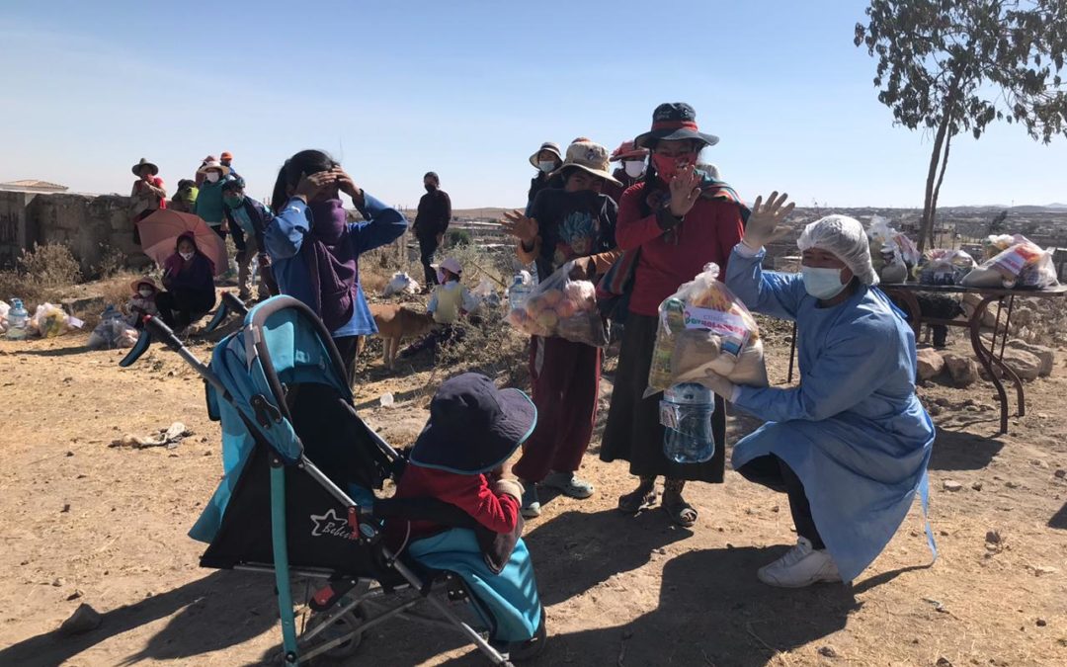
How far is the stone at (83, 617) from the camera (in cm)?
300.2
